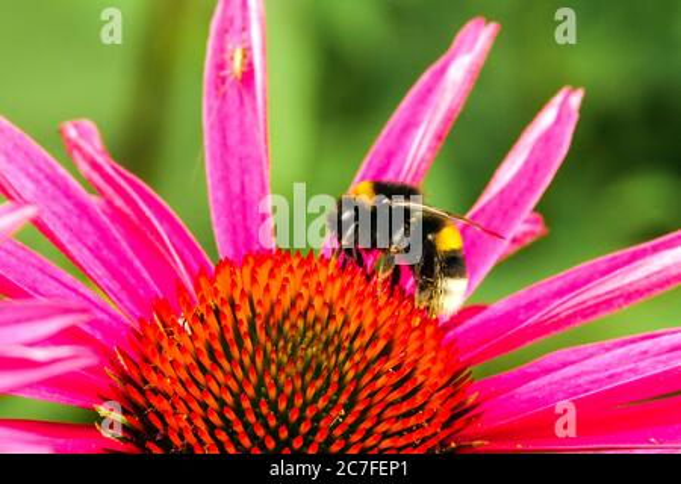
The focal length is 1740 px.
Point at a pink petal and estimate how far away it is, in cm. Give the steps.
Pixel: (519, 183)
Edges: (468, 292), (578, 89)
Apparent size = √((578 - 468)² + (292 - 89)²) = 231 px
True size ≈ 2.4 cm
Distance = focal length · true size / apparent size = 1740 · 2.4 / 231 = 18.1 cm
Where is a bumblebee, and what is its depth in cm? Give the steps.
Pixel: (404, 241)
Edges: (342, 195), (465, 289)
Apparent size = √((465 - 342)² + (289 - 195)²) = 155 px
True size ≈ 1.5 cm
Distance = focal length · true size / apparent size = 1740 · 1.5 / 155 = 16.8 cm
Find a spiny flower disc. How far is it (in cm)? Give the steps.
Pixel: (291, 365)
Edges: (115, 365), (466, 371)
Apparent size = √((466 - 115)² + (371 - 365)²) = 351 px
True size ≈ 3.3 cm
Distance = focal length · true size / apparent size = 1740 · 3.3 / 351 = 16.4 cm
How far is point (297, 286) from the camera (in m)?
0.169
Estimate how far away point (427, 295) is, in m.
0.173
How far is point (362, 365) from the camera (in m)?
0.163
